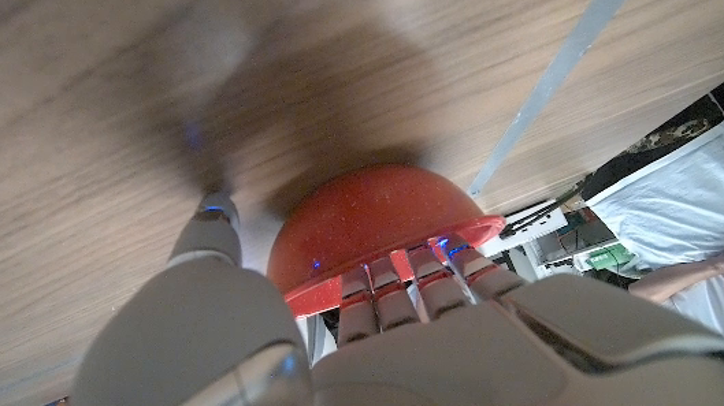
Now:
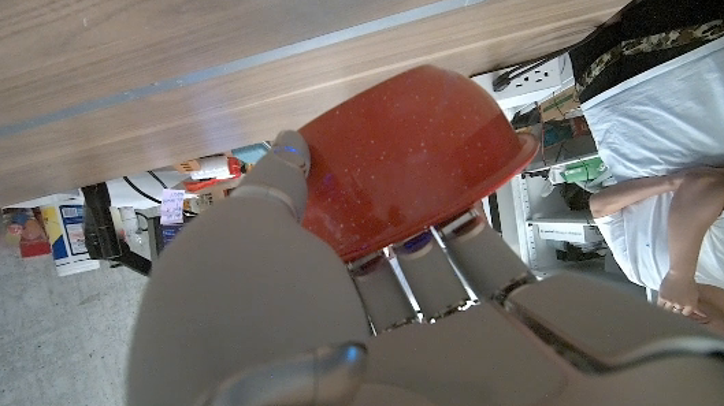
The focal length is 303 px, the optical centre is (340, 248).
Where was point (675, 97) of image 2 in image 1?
[681, 187]
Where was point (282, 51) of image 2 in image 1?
hidden
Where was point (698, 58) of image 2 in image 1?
[689, 152]
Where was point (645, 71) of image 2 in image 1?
[640, 169]
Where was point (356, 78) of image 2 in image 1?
hidden
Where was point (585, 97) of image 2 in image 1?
[588, 195]
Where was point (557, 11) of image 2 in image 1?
[546, 181]
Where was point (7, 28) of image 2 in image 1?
[47, 329]
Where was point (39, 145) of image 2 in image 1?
[70, 371]
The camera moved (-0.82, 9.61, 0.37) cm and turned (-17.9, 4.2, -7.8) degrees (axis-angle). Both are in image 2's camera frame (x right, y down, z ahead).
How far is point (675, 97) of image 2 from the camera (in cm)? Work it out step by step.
Same point in image 1: (681, 187)
Lens distortion: small, but non-square pixels can throw off triangulation
Depth by eye ≈ 90.1 cm
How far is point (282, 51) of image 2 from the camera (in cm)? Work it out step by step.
Same point in image 1: hidden, so can't triangulate
Depth by eye ≈ 31.0 cm
